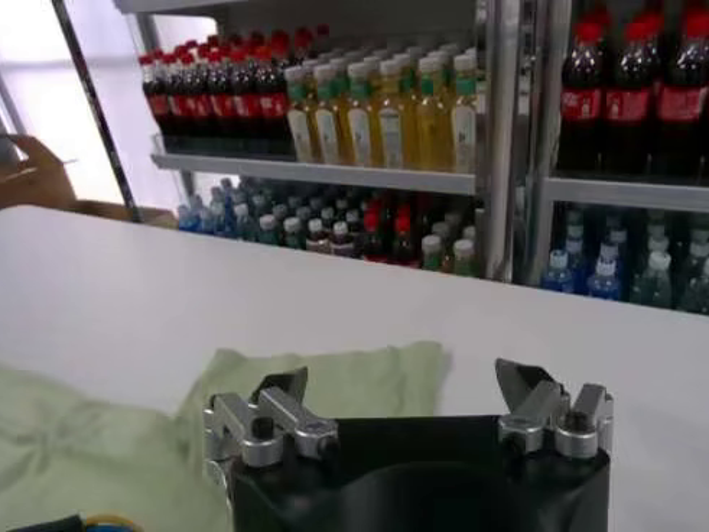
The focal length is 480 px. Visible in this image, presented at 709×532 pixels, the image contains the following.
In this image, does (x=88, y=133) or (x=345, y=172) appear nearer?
(x=345, y=172)

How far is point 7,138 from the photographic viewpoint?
271.9 centimetres

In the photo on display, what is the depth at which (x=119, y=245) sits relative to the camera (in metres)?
0.598

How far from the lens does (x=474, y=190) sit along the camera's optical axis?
2.841 ft

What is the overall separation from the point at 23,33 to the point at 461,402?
112.34 inches

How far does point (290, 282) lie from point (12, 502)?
251 millimetres

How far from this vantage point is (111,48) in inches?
83.16

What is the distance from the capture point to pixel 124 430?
32.1cm

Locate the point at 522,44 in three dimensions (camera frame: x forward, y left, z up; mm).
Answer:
(657, -236, 311)

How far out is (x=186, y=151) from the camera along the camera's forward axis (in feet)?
4.013

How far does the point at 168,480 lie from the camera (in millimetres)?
280

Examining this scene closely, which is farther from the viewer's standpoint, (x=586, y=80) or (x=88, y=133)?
(x=88, y=133)

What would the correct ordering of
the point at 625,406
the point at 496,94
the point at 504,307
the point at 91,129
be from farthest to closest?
1. the point at 91,129
2. the point at 496,94
3. the point at 504,307
4. the point at 625,406

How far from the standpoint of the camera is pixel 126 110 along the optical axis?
225.3 cm

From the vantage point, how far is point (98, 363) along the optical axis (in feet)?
1.287

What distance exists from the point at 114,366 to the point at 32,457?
8.5 cm

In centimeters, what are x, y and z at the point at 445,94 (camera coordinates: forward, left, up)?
(84.9, -16.4, 30.6)

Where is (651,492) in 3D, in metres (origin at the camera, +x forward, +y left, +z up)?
(0.228, -0.151, -0.114)

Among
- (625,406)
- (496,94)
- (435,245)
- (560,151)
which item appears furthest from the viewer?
(435,245)

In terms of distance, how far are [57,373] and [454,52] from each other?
824 millimetres

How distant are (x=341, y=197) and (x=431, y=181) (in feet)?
1.307

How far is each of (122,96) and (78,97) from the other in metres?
0.312

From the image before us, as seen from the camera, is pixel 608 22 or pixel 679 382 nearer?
pixel 679 382
